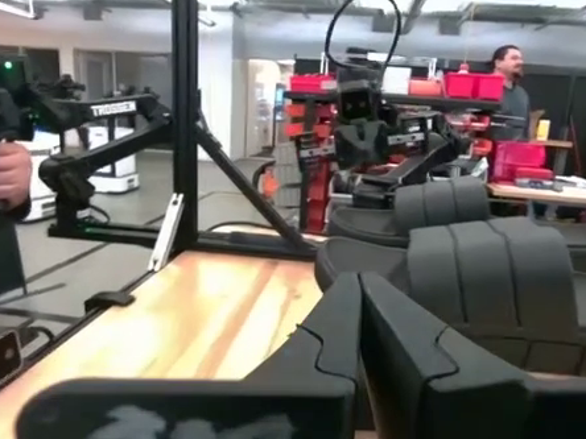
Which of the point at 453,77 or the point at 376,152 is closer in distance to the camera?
the point at 376,152

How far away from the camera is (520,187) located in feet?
6.577

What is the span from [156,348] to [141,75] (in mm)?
4479

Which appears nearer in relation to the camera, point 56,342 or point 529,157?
point 56,342

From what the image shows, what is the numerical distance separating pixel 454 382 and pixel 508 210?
7.932 feet

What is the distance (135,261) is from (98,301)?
7.461 feet

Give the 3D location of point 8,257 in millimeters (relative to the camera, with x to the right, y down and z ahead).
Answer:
(-1410, 190, 2171)

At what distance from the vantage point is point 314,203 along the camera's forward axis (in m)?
2.466

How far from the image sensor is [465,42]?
4.017 m

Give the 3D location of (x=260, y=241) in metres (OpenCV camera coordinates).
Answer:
(-0.057, 0.041, 0.777)

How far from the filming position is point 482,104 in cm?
195.8

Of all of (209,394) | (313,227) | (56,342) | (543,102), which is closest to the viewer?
(209,394)

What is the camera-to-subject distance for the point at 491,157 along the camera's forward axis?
2.097 meters

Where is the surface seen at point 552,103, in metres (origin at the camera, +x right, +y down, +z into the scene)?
(2.255, -1.009, 3.542)

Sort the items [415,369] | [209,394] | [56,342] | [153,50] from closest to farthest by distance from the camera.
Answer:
[209,394] → [415,369] → [56,342] → [153,50]

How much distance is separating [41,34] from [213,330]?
5.061 m

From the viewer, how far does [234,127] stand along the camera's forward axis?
15.169ft

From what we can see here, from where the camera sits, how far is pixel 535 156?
6.810 feet

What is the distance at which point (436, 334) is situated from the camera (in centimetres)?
6.9

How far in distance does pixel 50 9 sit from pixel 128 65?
94.2 cm

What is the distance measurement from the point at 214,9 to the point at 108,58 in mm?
1196

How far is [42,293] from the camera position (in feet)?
7.354

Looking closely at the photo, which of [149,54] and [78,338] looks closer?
[78,338]
